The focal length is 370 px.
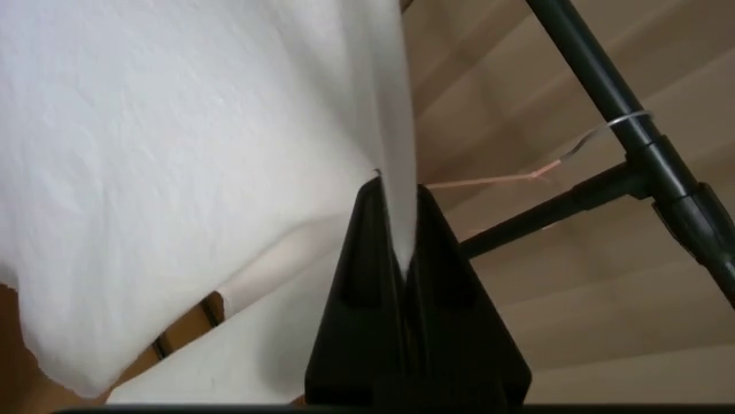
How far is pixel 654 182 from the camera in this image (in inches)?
10.16

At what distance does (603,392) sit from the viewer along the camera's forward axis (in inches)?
31.03

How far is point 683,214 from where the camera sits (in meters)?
0.246

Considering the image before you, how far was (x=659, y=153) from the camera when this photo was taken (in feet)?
0.832

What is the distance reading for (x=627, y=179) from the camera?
0.271m

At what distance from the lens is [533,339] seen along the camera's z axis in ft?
2.781

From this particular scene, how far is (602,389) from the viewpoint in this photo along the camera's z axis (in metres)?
0.794
